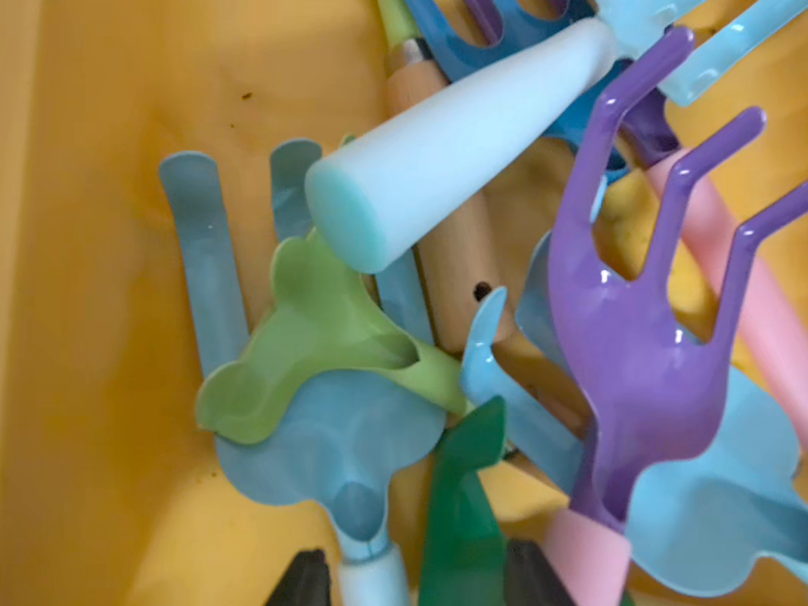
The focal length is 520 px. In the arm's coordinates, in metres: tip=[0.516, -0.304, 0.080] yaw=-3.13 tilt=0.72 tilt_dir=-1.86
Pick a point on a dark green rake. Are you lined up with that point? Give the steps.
Dark green rake: pixel (457, 558)
Spot straight below the gripper: (384, 524)
Gap right in the image ≈ 0.017 m
Gap up in the image ≈ -0.007 m
Image right, in the arm's axes = (cos(yaw), sin(yaw)) = (cos(-3.13), sin(-3.13)) = (-1.000, -0.012)
Image up, in the arm's axes = (-sin(yaw), cos(yaw)) = (0.012, -1.000)
Move = gap right × image right + gap up × image up = 0.017 × (-1.000, -0.012) + (-0.007) × (0.012, -1.000) = (-0.017, 0.007) m
Target = tip + move = (0.516, -0.304) + (-0.017, 0.007) = (0.499, -0.297) m
Length of the move = √((-0.017)² + 0.007²) = 0.018 m
Lined up (within 0.02 m)? 0.018 < 0.02, so yes
